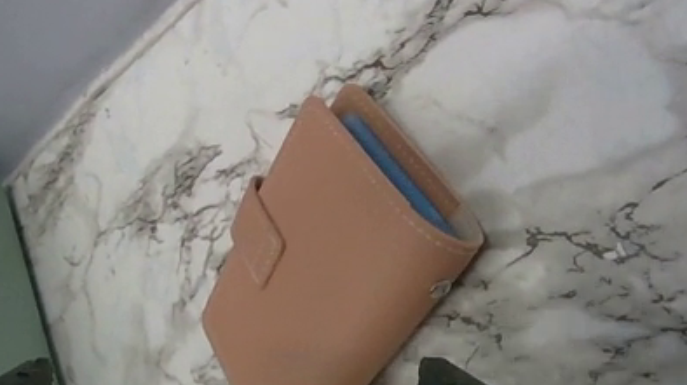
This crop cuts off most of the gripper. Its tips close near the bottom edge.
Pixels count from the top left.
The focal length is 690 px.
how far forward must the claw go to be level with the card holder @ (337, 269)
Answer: 5.5 centimetres ahead.
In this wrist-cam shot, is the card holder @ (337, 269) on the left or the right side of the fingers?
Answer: Easy: right.
